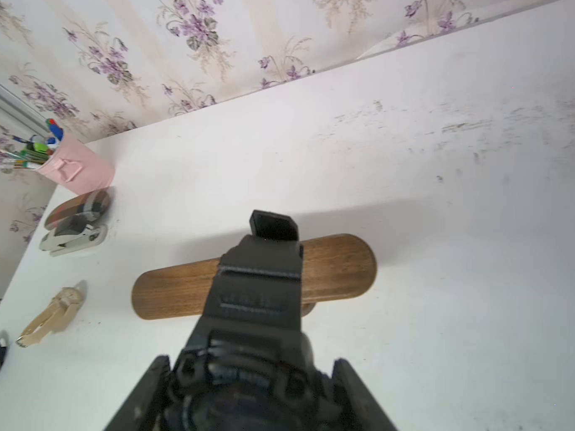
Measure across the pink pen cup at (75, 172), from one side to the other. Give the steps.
Real size ≈ 8.3 cm
Opposite edges: (65, 186), (92, 151)
Apparent size = √((92 - 65)² + (186 - 151)²) = 44 px
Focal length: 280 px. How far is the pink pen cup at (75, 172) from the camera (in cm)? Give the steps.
Depth = focal length × real size / apparent size = 280 × 8.3 / 44 = 52.8 cm
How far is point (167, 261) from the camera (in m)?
0.430
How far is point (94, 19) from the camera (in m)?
0.488
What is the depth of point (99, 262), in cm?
50.3
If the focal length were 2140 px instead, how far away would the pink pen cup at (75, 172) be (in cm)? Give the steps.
Depth = focal length × real size / apparent size = 2140 × 8.3 / 44 = 403.7 cm
